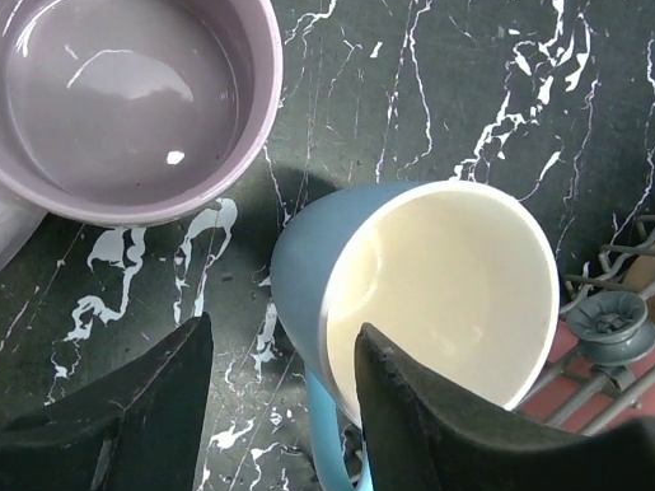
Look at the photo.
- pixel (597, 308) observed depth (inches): 8.6
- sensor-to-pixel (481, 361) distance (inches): 7.0
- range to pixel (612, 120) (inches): 11.6
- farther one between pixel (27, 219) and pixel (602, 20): pixel (602, 20)
